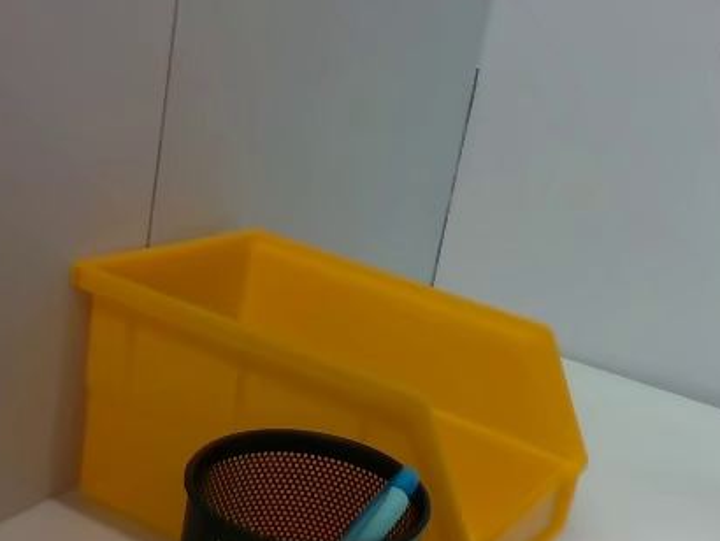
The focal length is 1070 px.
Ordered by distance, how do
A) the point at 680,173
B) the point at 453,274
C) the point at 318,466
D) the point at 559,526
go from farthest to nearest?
1. the point at 453,274
2. the point at 680,173
3. the point at 559,526
4. the point at 318,466

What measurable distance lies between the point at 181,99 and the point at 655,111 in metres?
0.429

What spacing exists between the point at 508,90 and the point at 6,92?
510mm

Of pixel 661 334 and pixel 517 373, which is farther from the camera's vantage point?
pixel 661 334

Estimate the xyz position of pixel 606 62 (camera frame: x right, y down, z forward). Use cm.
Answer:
(19.0, -16.1, 82.7)

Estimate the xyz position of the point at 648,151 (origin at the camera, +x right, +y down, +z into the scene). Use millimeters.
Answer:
(224, -92, 827)

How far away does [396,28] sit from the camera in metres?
0.715

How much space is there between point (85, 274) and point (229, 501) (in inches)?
5.97

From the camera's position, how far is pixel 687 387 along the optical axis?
0.853m

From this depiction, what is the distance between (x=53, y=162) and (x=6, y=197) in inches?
1.11

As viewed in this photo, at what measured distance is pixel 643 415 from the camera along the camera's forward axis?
0.785 metres

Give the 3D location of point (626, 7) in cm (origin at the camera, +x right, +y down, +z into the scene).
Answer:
(20.1, -19.9, 81.3)

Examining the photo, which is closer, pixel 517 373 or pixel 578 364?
pixel 517 373

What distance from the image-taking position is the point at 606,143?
83.9cm

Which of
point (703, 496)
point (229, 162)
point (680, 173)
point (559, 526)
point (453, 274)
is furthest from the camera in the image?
point (453, 274)

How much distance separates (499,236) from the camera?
2.925 ft

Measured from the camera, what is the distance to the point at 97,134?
1.581 feet

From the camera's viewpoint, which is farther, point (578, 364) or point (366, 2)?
point (578, 364)

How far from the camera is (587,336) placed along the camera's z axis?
0.879 m

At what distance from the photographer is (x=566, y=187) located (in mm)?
859

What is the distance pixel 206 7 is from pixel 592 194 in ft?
1.387

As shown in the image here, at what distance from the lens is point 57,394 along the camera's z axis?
1.666ft
